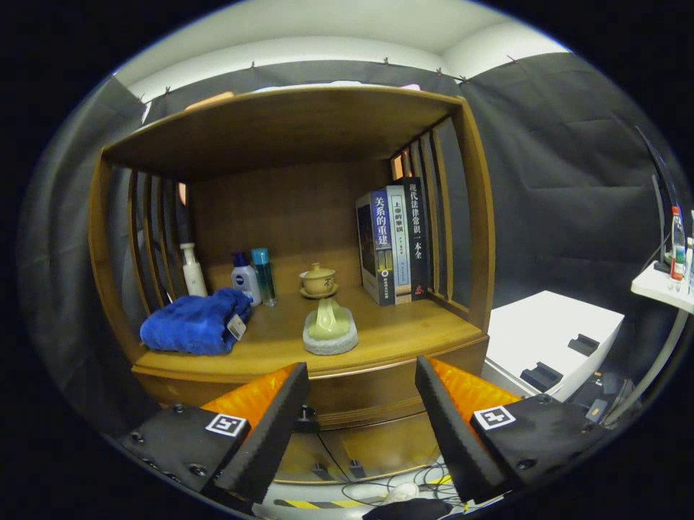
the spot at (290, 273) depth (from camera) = 624 mm.
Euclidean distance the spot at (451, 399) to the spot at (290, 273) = 578 mm.
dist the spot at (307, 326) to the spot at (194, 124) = 412 mm.
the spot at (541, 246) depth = 885 mm.
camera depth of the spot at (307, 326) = 336 mm.
